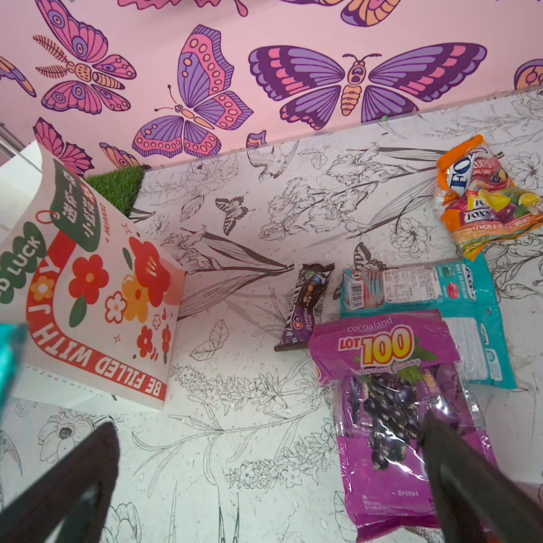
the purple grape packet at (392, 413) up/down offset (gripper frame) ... down 0.133 m
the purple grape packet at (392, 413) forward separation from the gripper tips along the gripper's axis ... 0.119 m
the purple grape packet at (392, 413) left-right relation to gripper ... right
